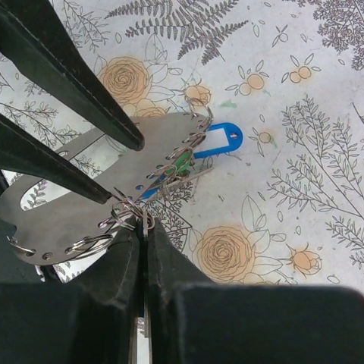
Input: ok so the floral tablecloth at x=352, y=227 and the spot at pixel x=140, y=245, which one is further away from the camera in this shot
Return JSON.
Output: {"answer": "floral tablecloth at x=352, y=227"}
Input: How far away from the viewer does the blue key tag at x=220, y=139 sit, in inches? Return JSON.
Output: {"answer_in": 9.3}
Input: Is the spot at pixel x=317, y=288 more remote from the camera than the spot at pixel x=204, y=80? Return JSON.
Output: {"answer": false}
Input: the spot at pixel x=268, y=122 further than 5 in from cam
Return JSON.
Output: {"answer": true}
Input: What's the camera depth reading for the spot at pixel x=181, y=89, in inches? Return JSON.
Output: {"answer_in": 9.8}
